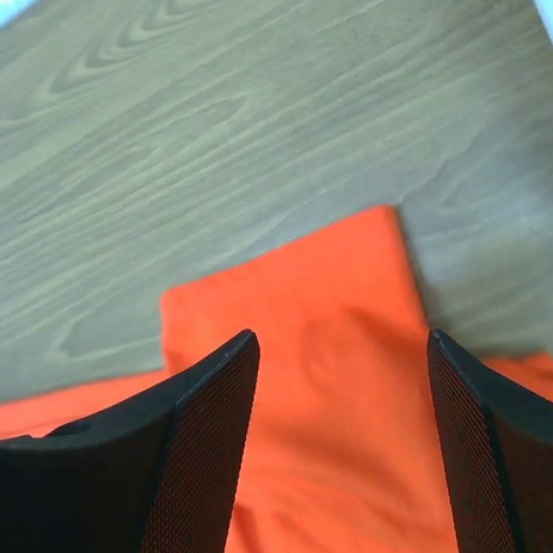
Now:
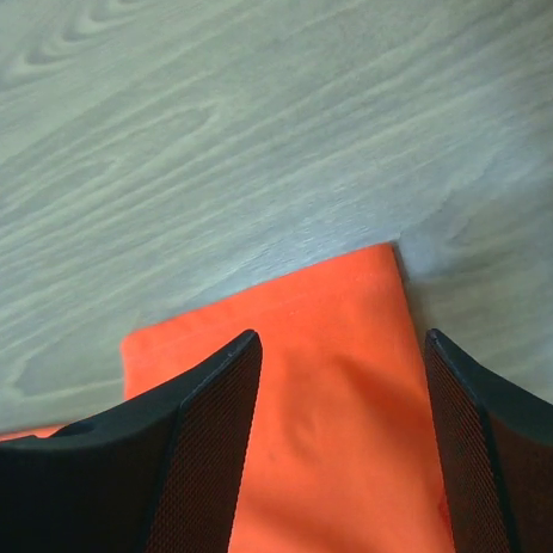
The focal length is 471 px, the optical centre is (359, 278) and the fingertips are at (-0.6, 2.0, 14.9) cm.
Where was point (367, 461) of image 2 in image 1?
[375, 391]
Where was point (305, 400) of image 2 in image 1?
[319, 343]
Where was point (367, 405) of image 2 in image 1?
[374, 344]
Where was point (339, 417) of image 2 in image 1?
[350, 356]
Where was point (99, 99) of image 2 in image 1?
[146, 95]
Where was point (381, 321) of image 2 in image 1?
[385, 274]
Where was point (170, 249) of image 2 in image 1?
[204, 219]
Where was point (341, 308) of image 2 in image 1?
[351, 264]
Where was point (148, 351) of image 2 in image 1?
[184, 305]
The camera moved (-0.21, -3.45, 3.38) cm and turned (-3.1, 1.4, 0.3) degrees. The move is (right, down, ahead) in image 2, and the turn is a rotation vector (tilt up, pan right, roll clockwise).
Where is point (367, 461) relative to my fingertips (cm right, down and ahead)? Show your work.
Match in image 1: (375, 391)
Lens distortion: small
Corrected for the turn = (375, 391) rotated by (3.1, -1.4, -0.3) degrees = (364, 364)
Disparity in y = 364 - 461 = -97 px
Pixels from centre = 364 - 278 = 86 px
Depth = (focal length * move down - pixels from centre * move ahead) / disparity = (471 * (-3.45) - 86 * 3.38) / (-97) = (-1624.95 - 290.68) / (-97) = -1915.63 / (-97) = 19.7 cm
Right of the camera = (x - centre x) * depth / focal length = (367 - 359) * 19.7 / 471 = 0.3 cm
Down from the camera = (y - centre y) * depth / focal length = (461 - 278) * 19.7 / 471 = 7.7 cm
Offset = (right, down, depth) - fingertips = (0.3, 7.7, 19.7) - (-0.6, 2.0, 14.9) = (0.9, 5.7, 4.8) cm
Between the fingers? no
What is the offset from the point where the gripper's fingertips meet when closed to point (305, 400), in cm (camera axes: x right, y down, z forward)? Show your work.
Match in image 1: (319, 343)
Lens distortion: small
Corrected for the turn = (319, 343) rotated by (3.1, -1.4, -0.3) degrees = (308, 318)
Disparity in y = 318 - 400 = -82 px
Pixels from centre = 318 - 278 = 40 px
Depth = (focal length * move down - pixels from centre * move ahead) / disparity = (471 * (-3.45) - 40 * 3.38) / (-82) = (-1624.95 - 135.2) / (-82) = -1760.15 / (-82) = 21.5 cm
Right of the camera = (x - centre x) * depth / focal length = (305 - 359) * 21.5 / 471 = -2.5 cm
Down from the camera = (y - centre y) * depth / focal length = (400 - 278) * 21.5 / 471 = 5.6 cm
Offset = (right, down, depth) - fingertips = (-2.5, 5.6, 21.5) - (-0.6, 2.0, 14.9) = (-1.9, 3.6, 6.6) cm
Between the fingers? no
